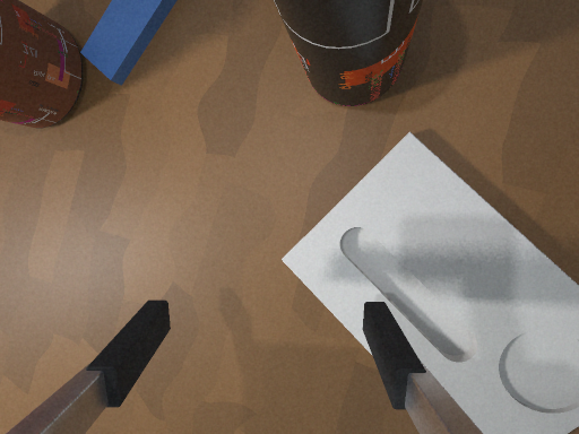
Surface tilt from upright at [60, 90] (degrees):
0
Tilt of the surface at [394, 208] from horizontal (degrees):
0
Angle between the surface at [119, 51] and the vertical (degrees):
90
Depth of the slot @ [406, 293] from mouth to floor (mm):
7
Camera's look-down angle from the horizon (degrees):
76
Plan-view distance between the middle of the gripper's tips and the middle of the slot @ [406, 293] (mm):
63
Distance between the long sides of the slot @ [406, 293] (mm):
19
